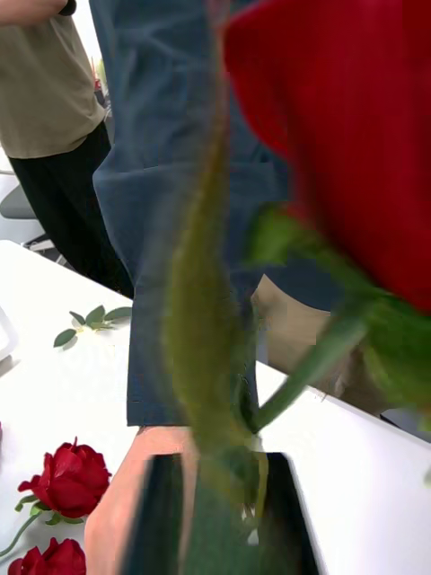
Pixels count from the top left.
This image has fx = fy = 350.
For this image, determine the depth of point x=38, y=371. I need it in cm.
approx. 55.6 centimetres

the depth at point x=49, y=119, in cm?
approx. 109.6 centimetres

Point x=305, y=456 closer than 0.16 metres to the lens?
no

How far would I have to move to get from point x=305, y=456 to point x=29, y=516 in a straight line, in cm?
approx. 32.1 centimetres

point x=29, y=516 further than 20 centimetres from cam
yes

